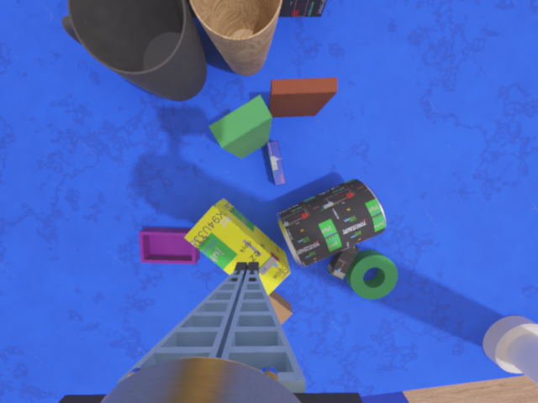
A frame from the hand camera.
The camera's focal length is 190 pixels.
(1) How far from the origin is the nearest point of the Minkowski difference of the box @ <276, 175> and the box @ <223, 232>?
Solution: about 0.06m
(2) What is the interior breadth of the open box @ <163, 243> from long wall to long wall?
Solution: about 0.04m
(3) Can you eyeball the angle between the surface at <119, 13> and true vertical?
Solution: about 5°
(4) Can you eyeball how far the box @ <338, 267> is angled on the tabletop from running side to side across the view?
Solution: about 65°
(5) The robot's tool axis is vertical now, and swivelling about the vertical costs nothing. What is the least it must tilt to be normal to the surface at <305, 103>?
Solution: about 90°
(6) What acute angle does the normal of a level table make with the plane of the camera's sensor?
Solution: about 81°
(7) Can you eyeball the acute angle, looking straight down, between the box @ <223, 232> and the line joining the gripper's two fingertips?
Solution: about 44°
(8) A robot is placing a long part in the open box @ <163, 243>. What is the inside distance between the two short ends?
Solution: about 0.06m
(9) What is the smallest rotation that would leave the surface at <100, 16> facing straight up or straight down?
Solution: about 87°
